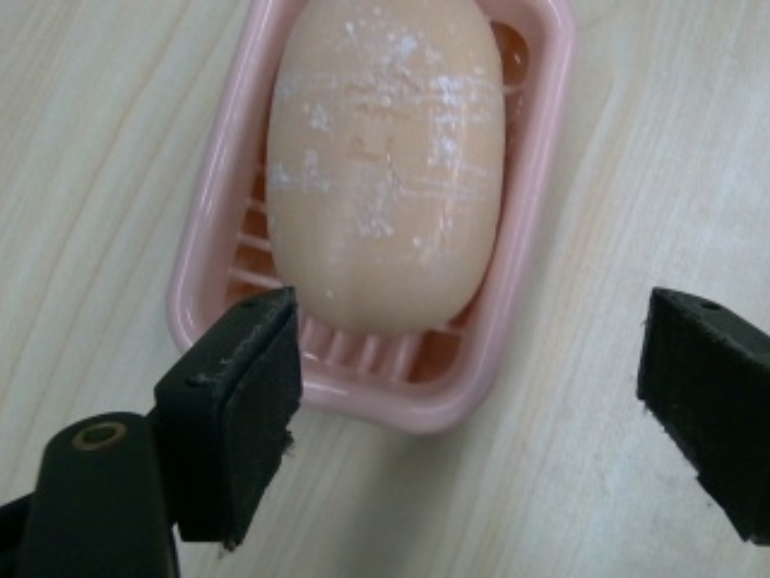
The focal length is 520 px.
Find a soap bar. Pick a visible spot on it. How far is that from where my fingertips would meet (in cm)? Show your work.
Where the fingertips would meet: at (470, 324), depth ≈ 11.4 cm
Soap bar: at (386, 138), depth ≈ 11.6 cm
Forward = object depth − fingertip depth = 11.6 − 11.4 = 0.2 cm
Right of the fingertips ≈ -1.8 cm
Down from the fingertips ≈ -4.1 cm
Straight-line distance = √(forward² + right² + down²) = √(0.2² + (-1.8)² + (-4.1)²) = 4.5 cm
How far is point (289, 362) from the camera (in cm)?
9.0
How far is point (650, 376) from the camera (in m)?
0.096
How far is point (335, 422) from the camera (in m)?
0.157
